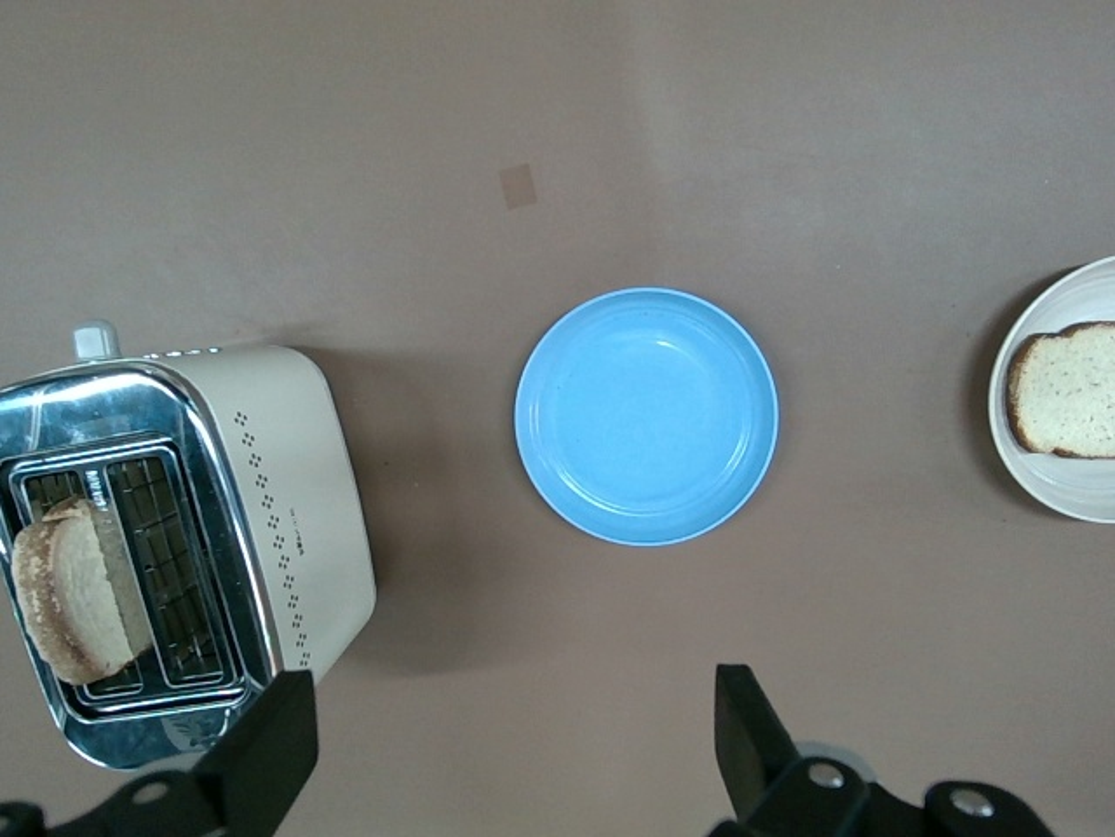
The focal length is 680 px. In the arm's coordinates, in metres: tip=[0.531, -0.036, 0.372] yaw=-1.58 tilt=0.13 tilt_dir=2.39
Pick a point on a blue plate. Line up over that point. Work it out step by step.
Blue plate: at (648, 400)
Spot straight below the gripper: (590, 418)
Offset right in the image ~ 0.046 m
Offset up in the image ~ 0.013 m
Image right, in the arm's axes = (cos(yaw), sin(yaw)) = (cos(-1.58), sin(-1.58)) = (-0.009, -1.000)
Image up, in the arm's axes = (-sin(yaw), cos(yaw)) = (1.000, -0.009)
Move = offset right * image right + offset up * image up = 0.046 * (-0.009, -1.000) + 0.013 * (1.000, -0.009) = (0.013, -0.046) m
Goal = tip + move = (0.531, -0.036) + (0.013, -0.046) = (0.544, -0.082) m
Length of the move = sqrt(0.013**2 + (-0.046)**2) = 0.048 m
Lined up already (within 0.02 m)? 0.048 >= 0.02, so no
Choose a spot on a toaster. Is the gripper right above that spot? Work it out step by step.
Toaster: at (211, 452)
Spot straight below the gripper: (590, 418)
Offset right in the image ~ -0.204 m
Offset up in the image ~ 0.012 m (measured in the arm's xy plane; from this camera angle, the point appears below the landing spot)
Image right, in the arm's axes = (cos(yaw), sin(yaw)) = (cos(-1.58), sin(-1.58)) = (-0.009, -1.000)
Image up, in the arm's axes = (-sin(yaw), cos(yaw)) = (1.000, -0.009)
Move = offset right * image right + offset up * image up = -0.204 * (-0.009, -1.000) + 0.012 * (1.000, -0.009) = (0.014, 0.204) m
Goal = tip + move = (0.531, -0.036) + (0.014, 0.204) = (0.545, 0.168) m
Length of the move = sqrt(0.014**2 + 0.204**2) = 0.204 m
Lined up (within 0.02 m)? 0.204 >= 0.02, so no
